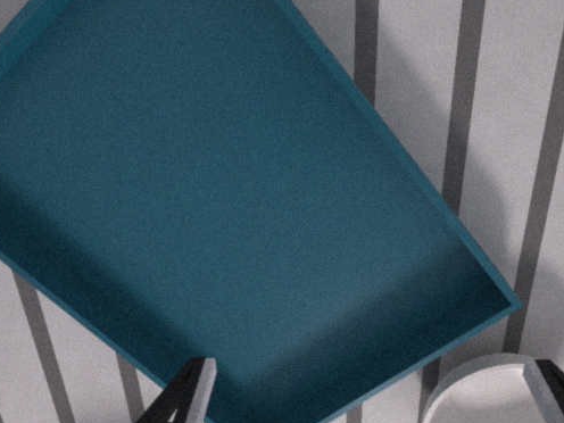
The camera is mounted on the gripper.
How far away from the viewer does the tray at x=210, y=192 sit in cm? Tell me briefly.
Answer:
It's about 23.3cm away.
Quick one: depth of point x=313, y=173 in cm? Tell me briefly.
Answer:
22.7cm, roughly.
Distance of point x=517, y=165 from the lens in cm? Tell me briefly.
Answer:
Approximately 22.4cm.
Camera-to-point x=130, y=102 range in cm? Tell me briefly.
Answer:
21.8cm or so.
Tell me the distance from the viewpoint to point x=496, y=334. Report lengths in cm. Tell me briefly.
Answer:
Maybe 26.2cm.
Depth to point x=561, y=44, please. Report lengths in cm. Tell me briefly.
Answer:
The depth is 20.2cm.
point x=428, y=413 vs point x=126, y=28, which is further away
Tell me briefly.
Answer:
Point x=428, y=413 lies farther out.
